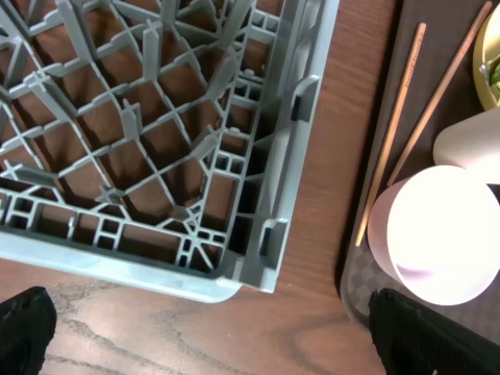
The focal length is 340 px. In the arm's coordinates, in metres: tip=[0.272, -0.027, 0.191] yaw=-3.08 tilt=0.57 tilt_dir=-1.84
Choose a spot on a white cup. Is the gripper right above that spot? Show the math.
White cup: at (490, 141)
Going straight down, the gripper lands at: (161, 245)
Error right in the picture ~ 0.259 m
Error up in the picture ~ 0.089 m
Picture right, in the arm's axes = (cos(yaw), sin(yaw)) = (cos(-3.08), sin(-3.08)) = (-0.998, -0.062)
Picture up, in the arm's axes = (-sin(yaw), cos(yaw)) = (0.062, -0.998)
Move = error right * picture right + error up * picture up = 0.259 * (-0.998, -0.062) + 0.089 * (0.062, -0.998) = (-0.253, -0.105) m
New position = tip + move = (0.272, -0.027) + (-0.253, -0.105) = (0.019, -0.132) m
Length of the move = sqrt((-0.253)**2 + (-0.105)**2) = 0.274 m
Lined up (within 0.02 m)? 0.274 >= 0.02, so no
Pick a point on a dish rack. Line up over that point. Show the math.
Dish rack: at (135, 156)
Going straight down, the gripper lands at: (161, 245)
Error right in the picture ~ -0.023 m
Error up in the picture ~ 0.076 m
Picture right, in the arm's axes = (cos(yaw), sin(yaw)) = (cos(-3.08), sin(-3.08)) = (-0.998, -0.062)
Picture up, in the arm's axes = (-sin(yaw), cos(yaw)) = (0.062, -0.998)
Move = error right * picture right + error up * picture up = -0.023 * (-0.998, -0.062) + 0.076 * (0.062, -0.998) = (0.028, -0.074) m
New position = tip + move = (0.272, -0.027) + (0.028, -0.074) = (0.300, -0.101) m
Length of the move = sqrt(0.028**2 + (-0.074)**2) = 0.079 m
Lined up before the move (within 0.02 m)? 0.079 >= 0.02, so no
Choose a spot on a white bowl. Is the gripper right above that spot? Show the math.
White bowl: at (439, 234)
Going straight down, the gripper lands at: (161, 245)
Error right in the picture ~ 0.265 m
Error up in the picture ~ 0.010 m
Picture right, in the arm's axes = (cos(yaw), sin(yaw)) = (cos(-3.08), sin(-3.08)) = (-0.998, -0.062)
Picture up, in the arm's axes = (-sin(yaw), cos(yaw)) = (0.062, -0.998)
Move = error right * picture right + error up * picture up = 0.265 * (-0.998, -0.062) + 0.010 * (0.062, -0.998) = (-0.264, -0.026) m
New position = tip + move = (0.272, -0.027) + (-0.264, -0.026) = (0.008, -0.053) m
Length of the move = sqrt((-0.264)**2 + (-0.026)**2) = 0.265 m
Lined up (within 0.02 m)? 0.265 >= 0.02, so no
